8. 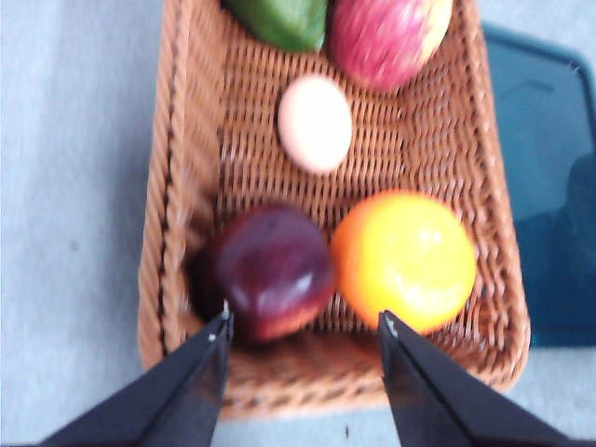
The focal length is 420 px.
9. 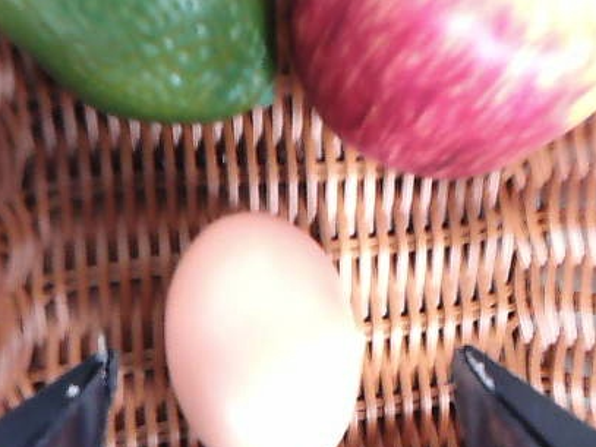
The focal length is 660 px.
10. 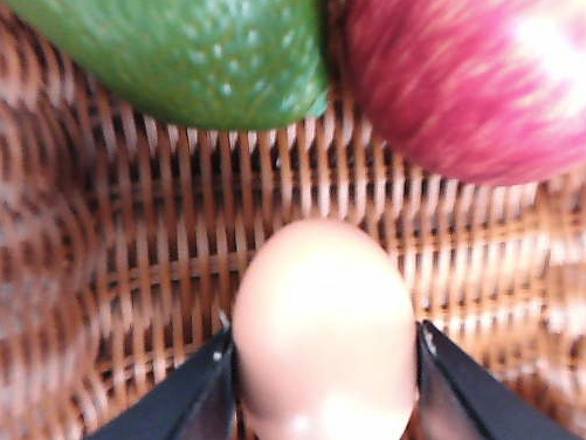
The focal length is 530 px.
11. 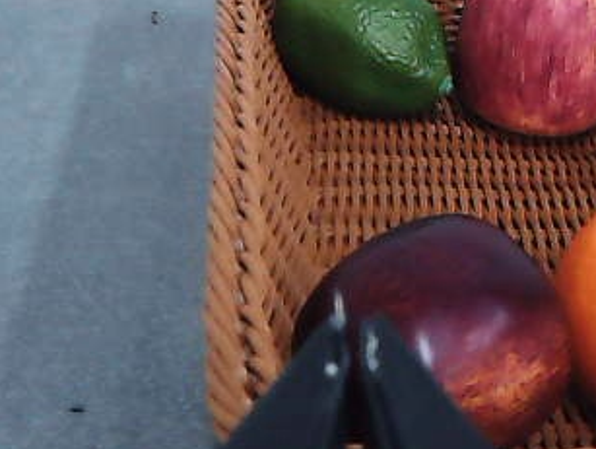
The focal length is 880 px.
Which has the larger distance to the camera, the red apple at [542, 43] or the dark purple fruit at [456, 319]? red apple
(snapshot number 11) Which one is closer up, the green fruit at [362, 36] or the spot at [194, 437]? spot at [194, 437]
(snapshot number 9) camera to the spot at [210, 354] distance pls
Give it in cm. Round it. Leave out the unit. 14
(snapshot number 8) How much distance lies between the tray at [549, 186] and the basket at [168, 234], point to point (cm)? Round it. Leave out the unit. 32
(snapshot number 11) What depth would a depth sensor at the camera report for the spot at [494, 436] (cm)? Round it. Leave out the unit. 20
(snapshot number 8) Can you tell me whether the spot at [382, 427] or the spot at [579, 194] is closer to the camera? spot at [382, 427]
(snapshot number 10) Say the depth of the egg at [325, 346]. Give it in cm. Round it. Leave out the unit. 11
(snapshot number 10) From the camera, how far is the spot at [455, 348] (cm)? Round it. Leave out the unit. 11
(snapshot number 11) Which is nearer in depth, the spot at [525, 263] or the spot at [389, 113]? spot at [525, 263]
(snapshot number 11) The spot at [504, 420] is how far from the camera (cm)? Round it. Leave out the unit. 20
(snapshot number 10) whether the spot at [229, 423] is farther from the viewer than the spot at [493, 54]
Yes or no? yes
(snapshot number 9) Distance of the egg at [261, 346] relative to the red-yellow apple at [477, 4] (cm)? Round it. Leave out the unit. 8
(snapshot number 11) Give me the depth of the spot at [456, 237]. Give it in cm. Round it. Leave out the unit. 22
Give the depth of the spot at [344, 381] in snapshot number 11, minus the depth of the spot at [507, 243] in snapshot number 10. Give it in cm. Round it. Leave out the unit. -5
